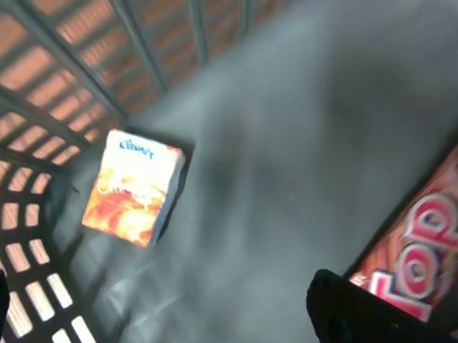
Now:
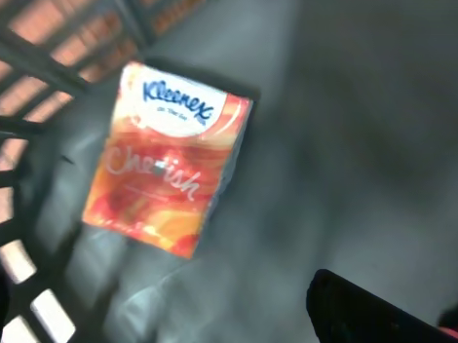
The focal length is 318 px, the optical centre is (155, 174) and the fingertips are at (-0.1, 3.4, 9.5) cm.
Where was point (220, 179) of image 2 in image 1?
[165, 195]
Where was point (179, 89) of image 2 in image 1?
[139, 143]
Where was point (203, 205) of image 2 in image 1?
[154, 211]
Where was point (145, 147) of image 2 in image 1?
[120, 177]
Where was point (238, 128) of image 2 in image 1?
[174, 165]
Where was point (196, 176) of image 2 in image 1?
[150, 194]
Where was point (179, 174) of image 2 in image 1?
[140, 193]
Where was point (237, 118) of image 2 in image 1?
[173, 159]
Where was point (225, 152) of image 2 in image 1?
[167, 179]
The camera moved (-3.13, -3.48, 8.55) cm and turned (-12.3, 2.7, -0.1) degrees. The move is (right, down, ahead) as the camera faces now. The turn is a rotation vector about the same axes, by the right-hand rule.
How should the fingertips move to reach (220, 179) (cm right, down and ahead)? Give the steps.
Same point in image 1: (165, 195)
Lens distortion: small
Without the rotation = (165, 195) rotated by (12.3, -2.7, 0.1) degrees = (150, 126)
Disparity in x = 150 − 220 = -70 px
Pixels from centre = 150 − 155 = -5 px
Depth = (focal length × move right − pixels from centre × move ahead) / disparity = (318 × (-3.13) − (-5) × 8.55) / (-70) = (-995.34 − (-42.75)) / (-70) = -952.59 / (-70) = 13.6 cm
Right of the camera = (x − centre x) × depth / focal length = (220 − 155) × 13.6 / 318 = 2.8 cm
Down from the camera = (y − centre y) × depth / focal length = (179 − 174) × 13.6 / 318 = 0.2 cm
From the fingertips = (right, down, depth) − fingertips = (2.8, 0.2, 13.6) − (-0.1, 3.4, 9.5) = (2.9, -3.2, 4.1) cm
Between the fingers? no
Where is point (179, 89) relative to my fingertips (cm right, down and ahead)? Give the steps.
Same point in image 1: (139, 143)
Lens distortion: small
Without the rotation = (139, 143) rotated by (12.3, -2.7, 0.1) degrees = (123, 71)
Disparity in x = 123 − 179 = -56 px
Pixels from centre = 123 − 155 = -32 px
Depth = (focal length × move right − pixels from centre × move ahead) / disparity = (318 × (-3.13) − (-32) × 8.55) / (-56) = (-995.34 − (-273.6)) / (-56) = -721.74 / (-56) = 12.9 cm
Right of the camera = (x − centre x) × depth / focal length = (179 − 155) × 12.9 / 318 = 1.0 cm
Down from the camera = (y − centre y) × depth / focal length = (89 − 174) × 12.9 / 318 = -3.4 cm
From the fingertips = (right, down, depth) − fingertips = (1.0, -3.4, 12.9) − (-0.1, 3.4, 9.5) = (1.1, -6.8, 3.4) cm
Between the fingers? no
